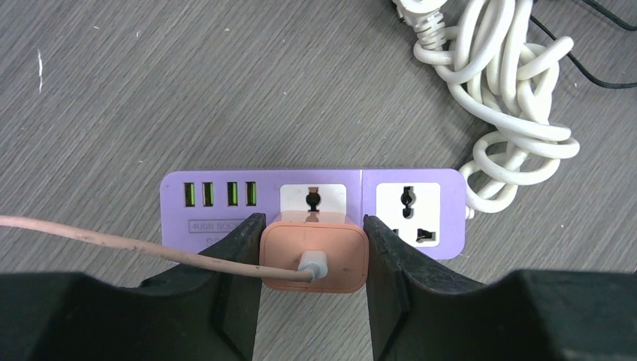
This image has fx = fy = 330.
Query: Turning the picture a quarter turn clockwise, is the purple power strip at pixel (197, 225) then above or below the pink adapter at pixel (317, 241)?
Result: above
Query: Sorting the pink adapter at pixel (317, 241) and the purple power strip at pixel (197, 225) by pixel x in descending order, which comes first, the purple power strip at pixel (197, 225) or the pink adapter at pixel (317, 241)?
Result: the pink adapter
